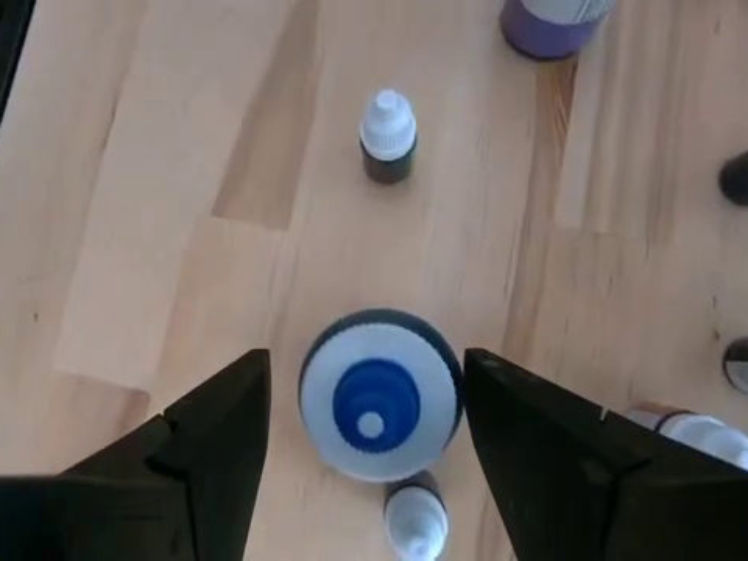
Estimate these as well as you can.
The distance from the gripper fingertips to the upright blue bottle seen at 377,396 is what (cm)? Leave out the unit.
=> 2.1
